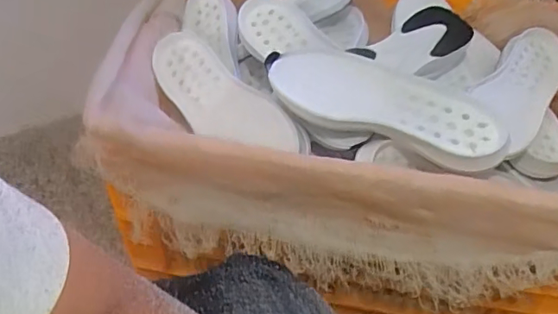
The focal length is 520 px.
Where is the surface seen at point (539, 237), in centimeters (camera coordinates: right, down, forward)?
(29.5, 9.1, 59.3)

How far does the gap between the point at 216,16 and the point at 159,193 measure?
1.158 ft

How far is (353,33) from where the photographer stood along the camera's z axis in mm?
849

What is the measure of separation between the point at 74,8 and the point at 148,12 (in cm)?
16.5

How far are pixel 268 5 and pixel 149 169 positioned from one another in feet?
1.054

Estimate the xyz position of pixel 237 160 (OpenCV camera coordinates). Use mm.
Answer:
(-47, 3, 595)

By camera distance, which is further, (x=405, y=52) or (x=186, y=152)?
(x=405, y=52)

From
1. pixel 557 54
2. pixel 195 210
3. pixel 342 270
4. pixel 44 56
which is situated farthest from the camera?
pixel 44 56

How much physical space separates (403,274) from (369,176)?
12.4 cm

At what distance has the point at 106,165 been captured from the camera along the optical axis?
640 mm

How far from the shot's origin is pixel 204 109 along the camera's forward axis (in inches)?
28.81

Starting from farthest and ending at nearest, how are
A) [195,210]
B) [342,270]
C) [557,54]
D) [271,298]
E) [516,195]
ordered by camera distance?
[557,54]
[195,210]
[342,270]
[516,195]
[271,298]

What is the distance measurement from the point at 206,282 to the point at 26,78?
2.973ft

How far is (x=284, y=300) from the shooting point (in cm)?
36.1

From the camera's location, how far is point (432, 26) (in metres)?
0.770

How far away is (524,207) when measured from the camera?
0.559 metres

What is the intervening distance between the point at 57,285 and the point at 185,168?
372 millimetres

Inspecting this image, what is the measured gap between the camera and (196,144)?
60.0cm

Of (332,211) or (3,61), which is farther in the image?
(3,61)

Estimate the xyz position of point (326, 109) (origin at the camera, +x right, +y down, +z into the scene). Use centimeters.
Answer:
(5.9, -5.9, 64.8)

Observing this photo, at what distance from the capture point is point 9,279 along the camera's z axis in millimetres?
231

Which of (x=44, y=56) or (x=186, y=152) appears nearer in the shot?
(x=186, y=152)

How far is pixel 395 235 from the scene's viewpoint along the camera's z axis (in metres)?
0.647
